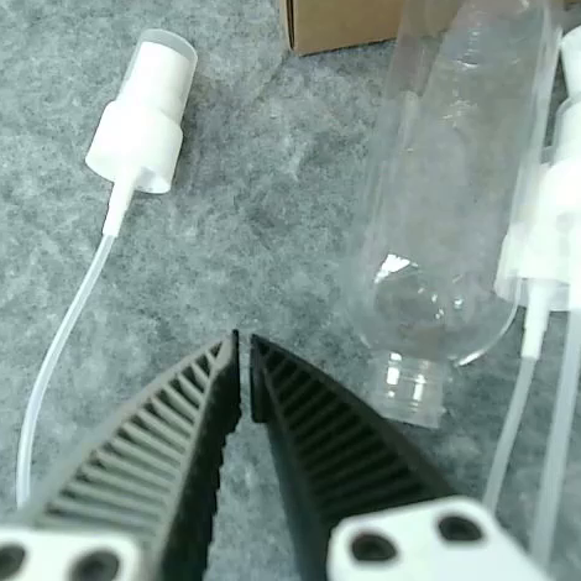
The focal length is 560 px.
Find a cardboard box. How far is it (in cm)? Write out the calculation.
Pixel: (325, 19)
Edges: (282, 21), (398, 21)
Span in pixels = 398 - 282 = 116 px
Real span ≈ 3.3 cm
Depth = focal length · real span / span in pixels = 560 · 3.3 / 116 = 15.9 cm
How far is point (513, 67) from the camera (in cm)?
13.8
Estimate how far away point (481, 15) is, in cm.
13.9
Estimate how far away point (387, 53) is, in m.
0.170
